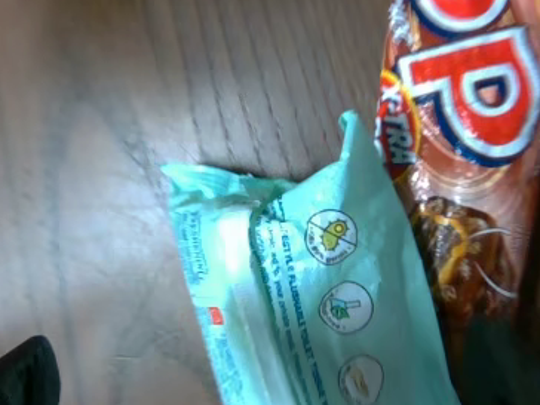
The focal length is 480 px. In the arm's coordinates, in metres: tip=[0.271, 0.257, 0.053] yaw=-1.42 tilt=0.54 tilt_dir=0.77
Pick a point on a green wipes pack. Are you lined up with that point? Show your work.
Green wipes pack: pixel (306, 282)
Going straight down, the gripper lands at: (274, 337)
Error right in the picture ≈ 0.007 m
Error up in the picture ≈ 0.014 m
Picture right, in the arm's axes = (cos(yaw), sin(yaw)) = (cos(-1.42), sin(-1.42)) = (0.150, -0.989)
Picture up, in the arm's axes = (-sin(yaw), cos(yaw)) = (0.989, 0.150)
Move = error right * picture right + error up * picture up = 0.007 * (0.150, -0.989) + 0.014 * (0.989, 0.150) = (0.015, -0.005) m
Goal = tip + move = (0.271, 0.257) + (0.015, -0.005) = (0.286, 0.252) m
Length of the move = sqrt(0.015^2 + (-0.005)^2) = 0.016 m
Lined up (within 0.02 m)? 0.016 < 0.02, so yes
